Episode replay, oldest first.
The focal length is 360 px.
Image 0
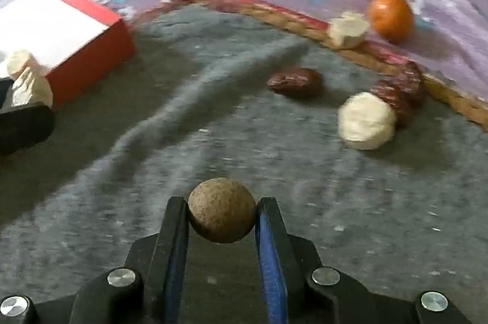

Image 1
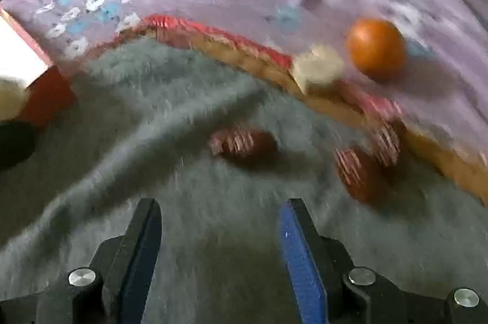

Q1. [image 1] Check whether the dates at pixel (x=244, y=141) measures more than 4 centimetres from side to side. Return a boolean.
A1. false

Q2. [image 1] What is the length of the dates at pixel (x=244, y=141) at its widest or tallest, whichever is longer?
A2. ~3.2 centimetres

